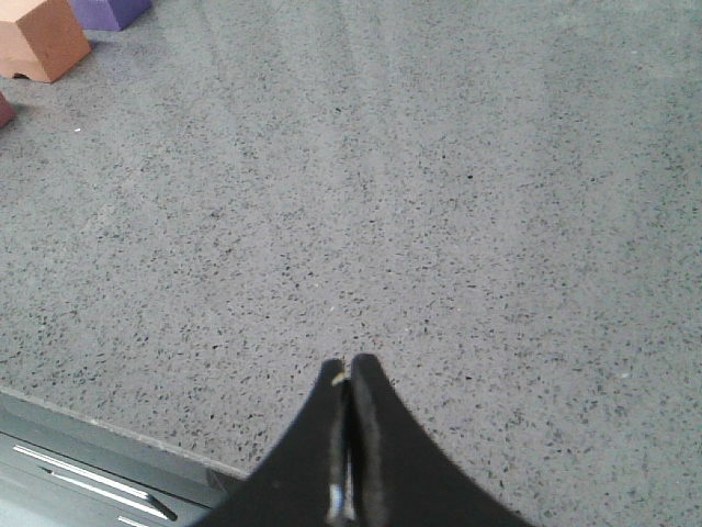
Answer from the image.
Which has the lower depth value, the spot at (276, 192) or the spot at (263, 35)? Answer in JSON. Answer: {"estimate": "spot at (276, 192)"}
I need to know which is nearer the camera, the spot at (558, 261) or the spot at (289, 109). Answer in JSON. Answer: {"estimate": "spot at (558, 261)"}
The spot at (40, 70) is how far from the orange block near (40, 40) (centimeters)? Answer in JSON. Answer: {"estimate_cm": 2.7}
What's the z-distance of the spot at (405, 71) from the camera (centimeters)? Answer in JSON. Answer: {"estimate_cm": 44.6}
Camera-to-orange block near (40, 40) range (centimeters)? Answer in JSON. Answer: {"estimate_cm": 47.8}
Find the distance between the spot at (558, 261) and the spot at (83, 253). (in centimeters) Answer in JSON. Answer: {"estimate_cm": 28.8}
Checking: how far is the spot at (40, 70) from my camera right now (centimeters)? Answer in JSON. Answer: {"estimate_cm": 49.0}
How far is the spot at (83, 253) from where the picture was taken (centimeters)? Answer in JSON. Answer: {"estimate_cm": 34.6}
